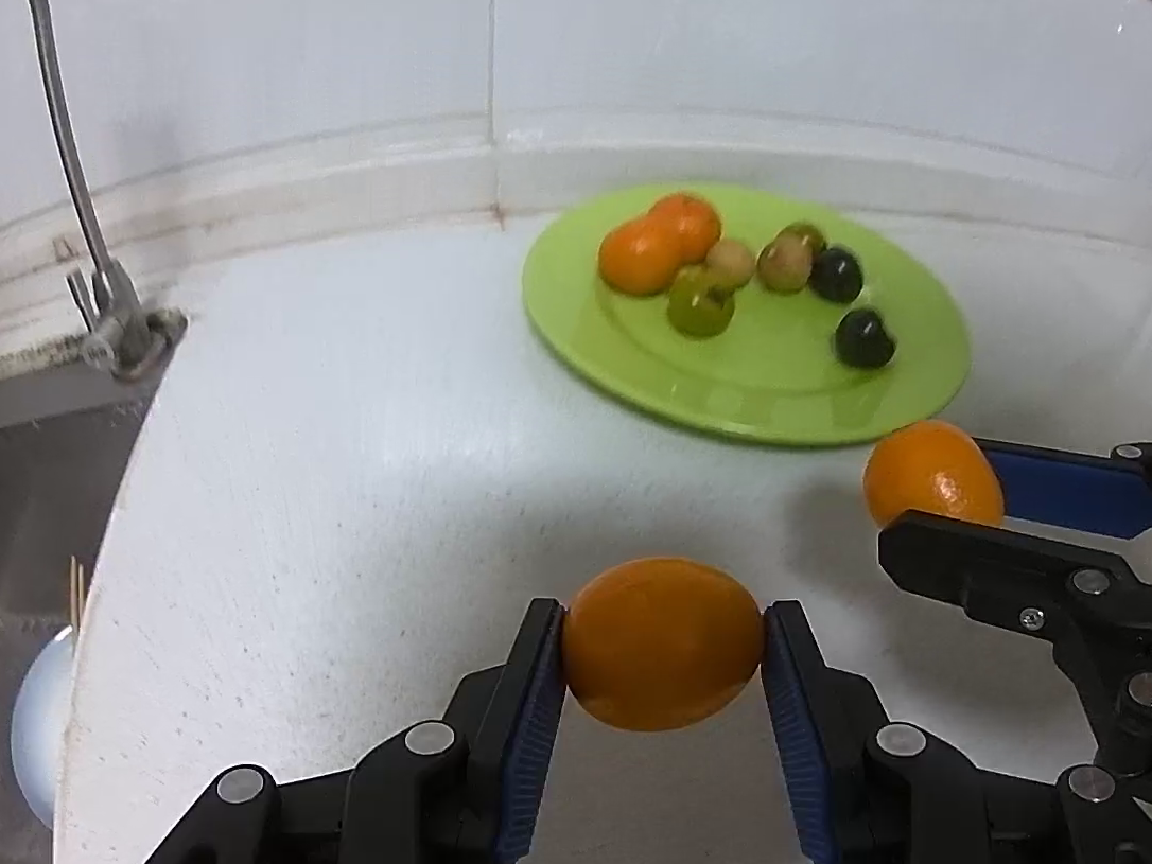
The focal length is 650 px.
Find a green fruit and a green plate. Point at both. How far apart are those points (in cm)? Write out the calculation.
Green fruit: pixel (698, 304), depth ≈ 27.6 cm
Green plate: pixel (768, 381), depth ≈ 27.6 cm
Gap across the image ≈ 4.5 cm
Depth gap = 27.6 − 27.6 = 0.0 cm
Straight-line distance = √(gap across the image² + depth gap²) = √(4.5² + 0.0²) = 4.5 cm
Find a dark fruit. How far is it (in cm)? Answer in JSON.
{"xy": [862, 342], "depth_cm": 27.4}
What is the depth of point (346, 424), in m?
0.240
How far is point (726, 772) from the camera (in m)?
0.165
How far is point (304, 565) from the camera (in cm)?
19.3
